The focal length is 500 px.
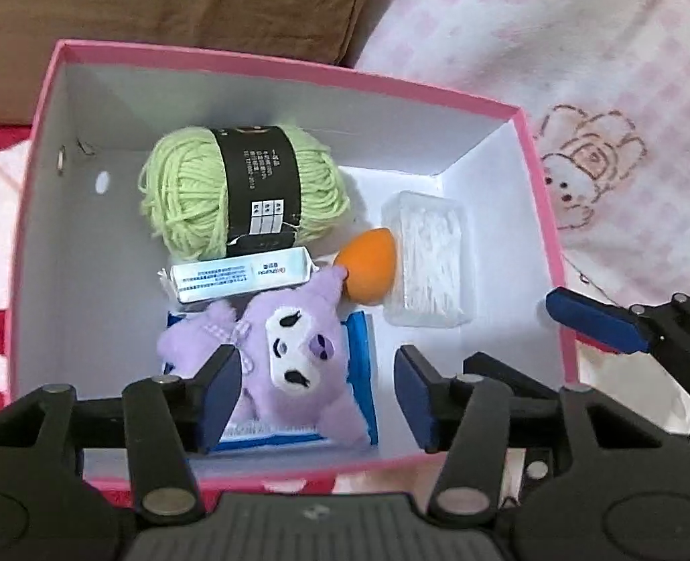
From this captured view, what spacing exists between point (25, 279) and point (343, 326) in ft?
0.60

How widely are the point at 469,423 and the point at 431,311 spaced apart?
0.25 meters

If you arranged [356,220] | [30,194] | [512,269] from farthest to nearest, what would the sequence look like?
[356,220] → [512,269] → [30,194]

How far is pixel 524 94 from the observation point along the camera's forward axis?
0.31m

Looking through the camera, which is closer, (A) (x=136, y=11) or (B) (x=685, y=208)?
(A) (x=136, y=11)

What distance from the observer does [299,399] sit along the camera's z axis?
24.4 centimetres

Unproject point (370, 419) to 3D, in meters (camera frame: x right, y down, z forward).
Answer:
(0.016, 0.083, 0.291)

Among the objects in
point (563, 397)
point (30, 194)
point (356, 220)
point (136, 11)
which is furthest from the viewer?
point (356, 220)

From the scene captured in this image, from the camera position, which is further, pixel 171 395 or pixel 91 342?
pixel 91 342

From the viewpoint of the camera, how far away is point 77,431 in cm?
8.0

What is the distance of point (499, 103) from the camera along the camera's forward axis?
289 mm

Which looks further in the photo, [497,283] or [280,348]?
[497,283]

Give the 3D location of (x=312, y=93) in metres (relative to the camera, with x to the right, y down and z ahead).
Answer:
(-0.017, -0.104, 0.264)

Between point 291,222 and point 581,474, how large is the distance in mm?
225

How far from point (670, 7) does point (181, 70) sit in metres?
0.30

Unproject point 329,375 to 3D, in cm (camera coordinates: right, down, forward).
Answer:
(-0.8, 4.8, 25.2)

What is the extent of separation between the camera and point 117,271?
0.28 metres

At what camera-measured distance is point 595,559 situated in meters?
0.05

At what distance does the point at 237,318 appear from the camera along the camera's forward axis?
26.7cm

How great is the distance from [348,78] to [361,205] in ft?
0.37

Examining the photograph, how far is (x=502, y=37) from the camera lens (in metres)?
0.27

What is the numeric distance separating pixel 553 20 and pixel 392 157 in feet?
0.49

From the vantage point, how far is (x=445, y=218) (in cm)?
34.7
